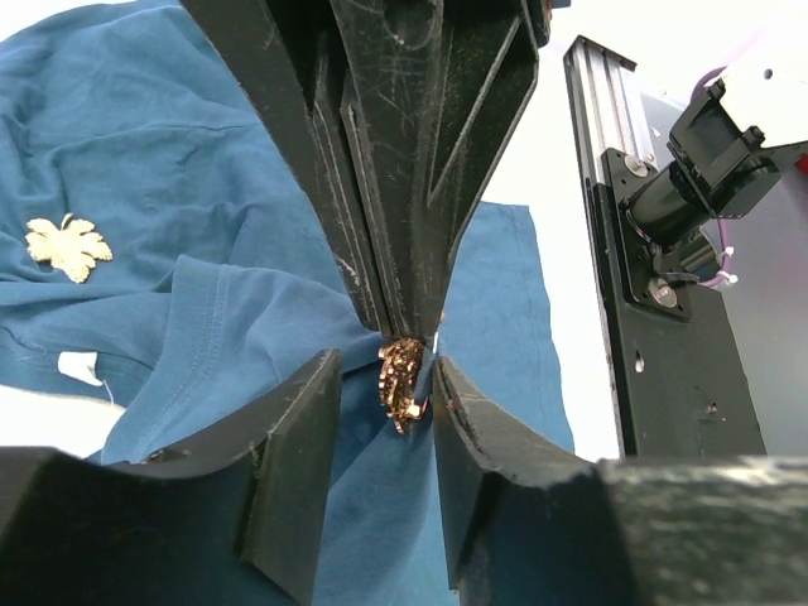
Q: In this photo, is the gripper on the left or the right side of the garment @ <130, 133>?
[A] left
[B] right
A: B
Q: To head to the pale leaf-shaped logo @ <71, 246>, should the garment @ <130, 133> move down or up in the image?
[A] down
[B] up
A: A
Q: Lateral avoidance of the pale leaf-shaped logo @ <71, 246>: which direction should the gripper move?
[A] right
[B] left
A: A
